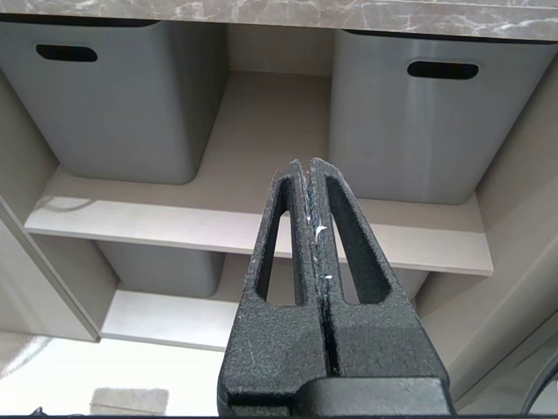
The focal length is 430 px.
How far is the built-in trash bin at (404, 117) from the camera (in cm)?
53.9
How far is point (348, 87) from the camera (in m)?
0.522
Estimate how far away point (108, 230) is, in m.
0.667
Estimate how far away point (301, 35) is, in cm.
85.4
